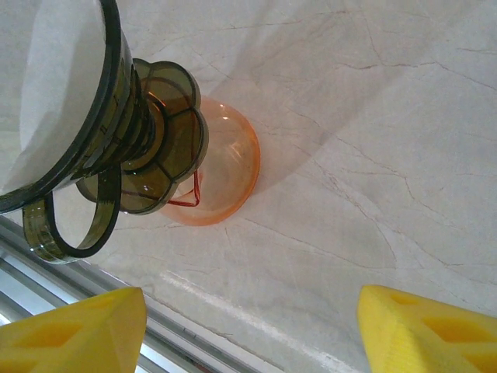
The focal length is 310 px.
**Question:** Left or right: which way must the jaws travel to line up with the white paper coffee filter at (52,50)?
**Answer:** left

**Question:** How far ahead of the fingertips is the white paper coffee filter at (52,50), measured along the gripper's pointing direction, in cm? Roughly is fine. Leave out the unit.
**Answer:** 4

